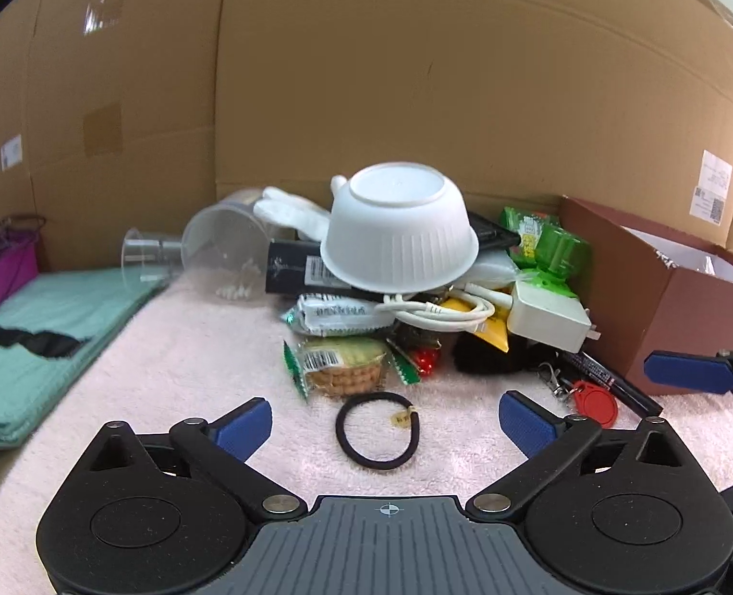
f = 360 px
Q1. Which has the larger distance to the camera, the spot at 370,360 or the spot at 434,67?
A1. The spot at 434,67

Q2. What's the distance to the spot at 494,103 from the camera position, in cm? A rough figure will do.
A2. Approx. 29 cm

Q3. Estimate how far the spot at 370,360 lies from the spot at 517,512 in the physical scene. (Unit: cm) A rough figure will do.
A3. Approx. 16 cm

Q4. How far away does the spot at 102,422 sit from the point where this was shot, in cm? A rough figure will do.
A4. Approx. 17 cm

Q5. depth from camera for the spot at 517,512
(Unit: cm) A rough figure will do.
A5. Approx. 6 cm

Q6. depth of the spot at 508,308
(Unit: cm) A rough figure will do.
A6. Approx. 22 cm

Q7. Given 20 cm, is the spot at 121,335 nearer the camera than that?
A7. No

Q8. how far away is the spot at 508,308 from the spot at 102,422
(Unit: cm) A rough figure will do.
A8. Approx. 27 cm

